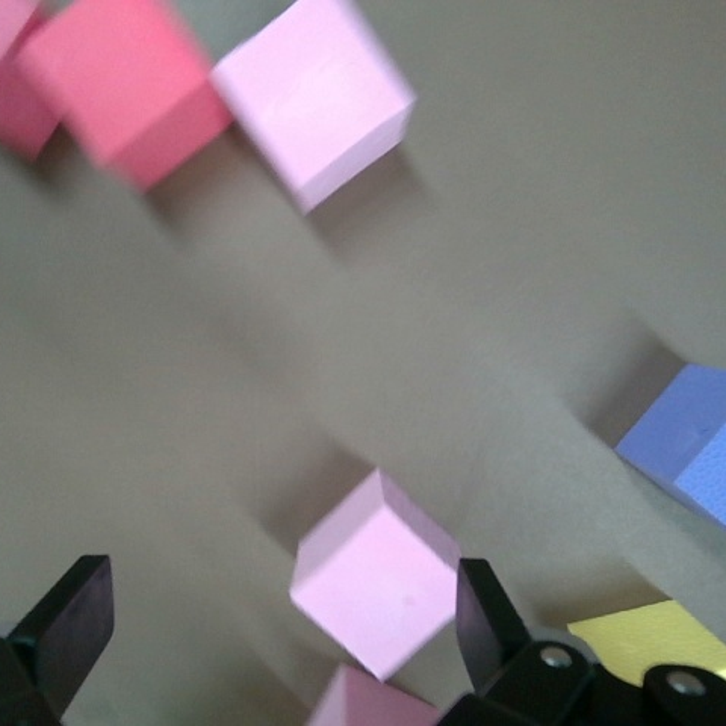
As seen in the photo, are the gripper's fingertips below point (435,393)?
yes
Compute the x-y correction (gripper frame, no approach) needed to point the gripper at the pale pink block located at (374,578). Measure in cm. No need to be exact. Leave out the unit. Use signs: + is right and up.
(3, -4)
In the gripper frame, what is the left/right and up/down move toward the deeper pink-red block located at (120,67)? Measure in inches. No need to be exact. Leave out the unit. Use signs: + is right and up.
(-3, 7)
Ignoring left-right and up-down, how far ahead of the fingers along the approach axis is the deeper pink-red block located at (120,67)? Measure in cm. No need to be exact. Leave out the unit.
10
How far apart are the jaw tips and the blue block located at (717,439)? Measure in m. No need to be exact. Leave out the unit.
0.20
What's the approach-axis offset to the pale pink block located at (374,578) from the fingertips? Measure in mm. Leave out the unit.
99
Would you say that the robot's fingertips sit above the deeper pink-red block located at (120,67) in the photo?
no
